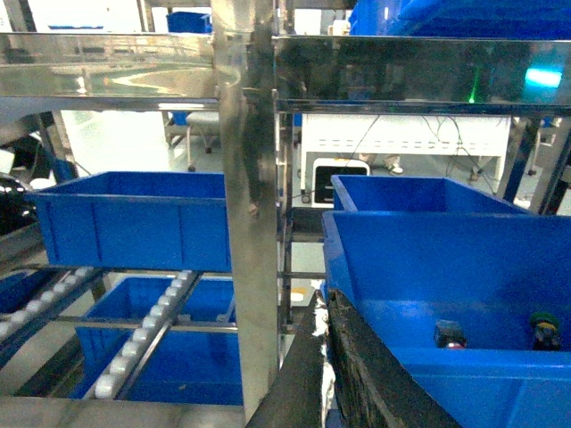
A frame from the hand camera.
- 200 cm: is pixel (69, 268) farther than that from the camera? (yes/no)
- no
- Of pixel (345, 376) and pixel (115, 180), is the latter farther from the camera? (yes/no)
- yes
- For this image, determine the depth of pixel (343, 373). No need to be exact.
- 8 cm
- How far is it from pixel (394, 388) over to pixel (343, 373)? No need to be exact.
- 2 cm
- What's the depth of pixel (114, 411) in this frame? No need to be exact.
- 44 cm
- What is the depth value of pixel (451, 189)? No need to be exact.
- 103 cm
